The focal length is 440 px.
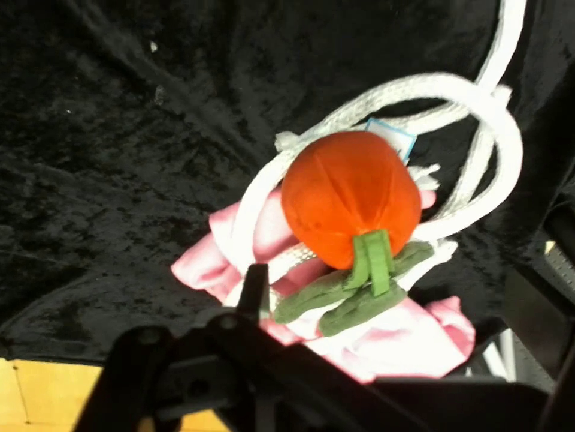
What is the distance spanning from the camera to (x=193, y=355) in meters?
0.111

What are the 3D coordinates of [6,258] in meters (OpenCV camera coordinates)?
(-0.221, 0.033, 0.355)

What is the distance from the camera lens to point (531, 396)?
3.52 inches

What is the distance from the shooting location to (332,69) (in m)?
0.272

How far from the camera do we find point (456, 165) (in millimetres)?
313

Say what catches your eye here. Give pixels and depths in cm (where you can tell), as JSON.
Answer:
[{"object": "red plush ball", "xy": [348, 191]}, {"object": "tiny white fleck", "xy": [154, 46], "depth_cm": 26.2}, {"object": "white looped rope", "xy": [510, 144]}]

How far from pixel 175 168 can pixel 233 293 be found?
4.52 inches

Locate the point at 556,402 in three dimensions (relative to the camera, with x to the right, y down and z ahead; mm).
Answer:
(48, 33, 76)

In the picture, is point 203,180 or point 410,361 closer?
point 203,180

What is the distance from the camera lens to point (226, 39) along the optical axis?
26.1 cm

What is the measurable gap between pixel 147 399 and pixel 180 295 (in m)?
0.305

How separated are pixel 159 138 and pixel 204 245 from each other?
80 mm

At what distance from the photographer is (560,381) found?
3.34 inches

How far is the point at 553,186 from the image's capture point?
290mm

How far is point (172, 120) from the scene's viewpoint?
0.291m

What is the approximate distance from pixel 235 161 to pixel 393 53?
12.5 centimetres

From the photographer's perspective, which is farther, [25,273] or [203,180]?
[25,273]

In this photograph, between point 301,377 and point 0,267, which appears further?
point 0,267
